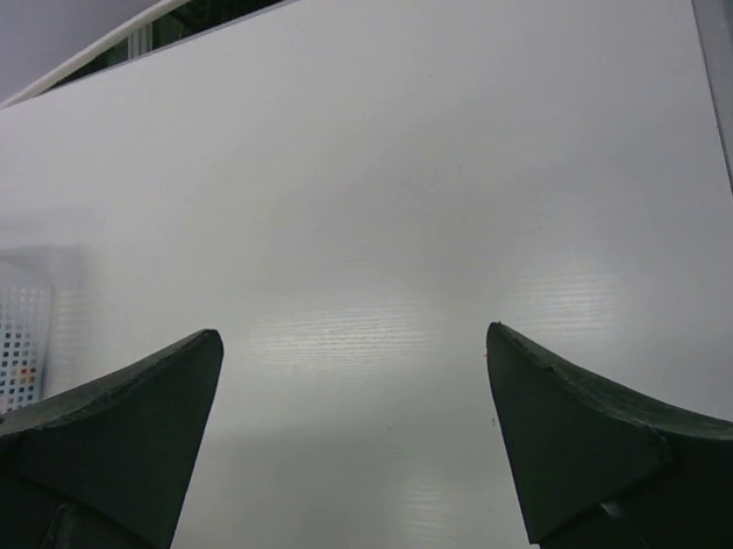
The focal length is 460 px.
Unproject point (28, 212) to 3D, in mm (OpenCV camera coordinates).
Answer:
(-460, -85, 621)

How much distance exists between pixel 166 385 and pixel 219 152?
45.4 centimetres

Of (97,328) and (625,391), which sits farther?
(97,328)

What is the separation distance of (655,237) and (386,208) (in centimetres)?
22.4

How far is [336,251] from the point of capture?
1.467 ft

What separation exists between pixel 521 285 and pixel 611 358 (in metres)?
0.09

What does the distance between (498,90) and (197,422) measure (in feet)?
1.28

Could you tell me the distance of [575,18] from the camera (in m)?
0.40

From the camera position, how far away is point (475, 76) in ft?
1.39

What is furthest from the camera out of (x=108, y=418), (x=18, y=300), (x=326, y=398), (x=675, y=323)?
(x=18, y=300)

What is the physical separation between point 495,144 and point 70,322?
533 millimetres

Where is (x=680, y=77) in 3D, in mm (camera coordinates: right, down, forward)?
(250, -157, 363)

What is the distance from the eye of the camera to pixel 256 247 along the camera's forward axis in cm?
48.0

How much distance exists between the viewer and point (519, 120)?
0.40m

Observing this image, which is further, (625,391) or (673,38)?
(673,38)

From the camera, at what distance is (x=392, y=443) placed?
40.2 centimetres

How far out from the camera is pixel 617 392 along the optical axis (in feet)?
0.29

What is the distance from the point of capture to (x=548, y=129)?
1.290 ft

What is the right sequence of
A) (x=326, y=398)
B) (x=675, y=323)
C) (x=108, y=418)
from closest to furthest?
1. (x=108, y=418)
2. (x=675, y=323)
3. (x=326, y=398)

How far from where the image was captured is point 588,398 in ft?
0.28

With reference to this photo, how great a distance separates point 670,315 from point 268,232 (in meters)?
0.37

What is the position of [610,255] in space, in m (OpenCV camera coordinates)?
(0.194, -0.015, 0.363)

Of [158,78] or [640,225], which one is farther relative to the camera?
[158,78]
